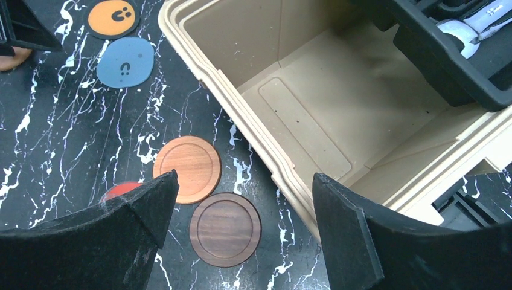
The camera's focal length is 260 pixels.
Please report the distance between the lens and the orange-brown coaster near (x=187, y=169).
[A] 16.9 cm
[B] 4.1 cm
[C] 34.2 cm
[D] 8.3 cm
C
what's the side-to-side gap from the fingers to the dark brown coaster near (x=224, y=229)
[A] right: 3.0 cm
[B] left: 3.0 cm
B
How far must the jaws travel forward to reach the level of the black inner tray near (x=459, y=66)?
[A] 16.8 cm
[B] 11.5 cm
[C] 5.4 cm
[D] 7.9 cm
D
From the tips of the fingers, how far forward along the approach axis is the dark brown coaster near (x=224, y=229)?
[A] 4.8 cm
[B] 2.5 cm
A
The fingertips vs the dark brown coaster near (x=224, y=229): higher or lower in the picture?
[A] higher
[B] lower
A
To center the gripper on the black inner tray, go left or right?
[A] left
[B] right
B
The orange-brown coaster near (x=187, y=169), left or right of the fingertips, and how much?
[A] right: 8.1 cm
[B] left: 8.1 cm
B
